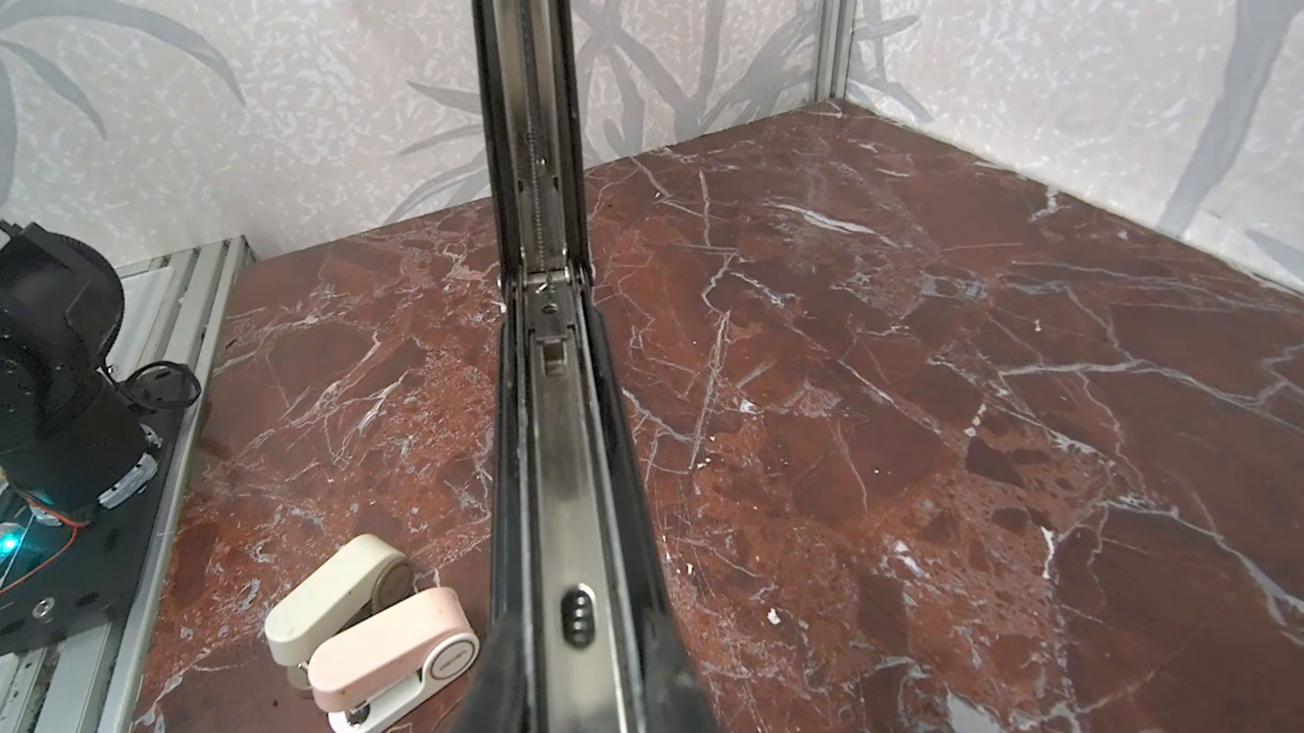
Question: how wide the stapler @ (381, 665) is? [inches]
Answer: Probably around 1.7 inches.

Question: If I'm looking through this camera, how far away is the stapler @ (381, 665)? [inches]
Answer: About 9.7 inches.

